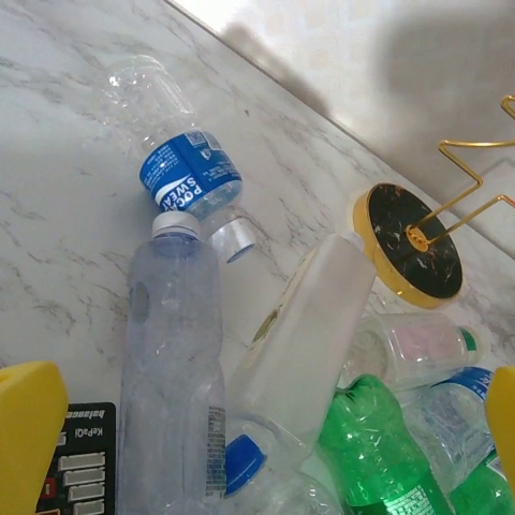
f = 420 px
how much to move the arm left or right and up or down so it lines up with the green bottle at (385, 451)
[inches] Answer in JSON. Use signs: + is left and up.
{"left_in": -2.7, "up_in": -6.5}
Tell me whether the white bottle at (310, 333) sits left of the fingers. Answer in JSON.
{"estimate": false}
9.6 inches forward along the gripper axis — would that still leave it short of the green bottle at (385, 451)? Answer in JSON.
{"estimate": false}
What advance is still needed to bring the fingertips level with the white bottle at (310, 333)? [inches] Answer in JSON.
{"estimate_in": 5.9}
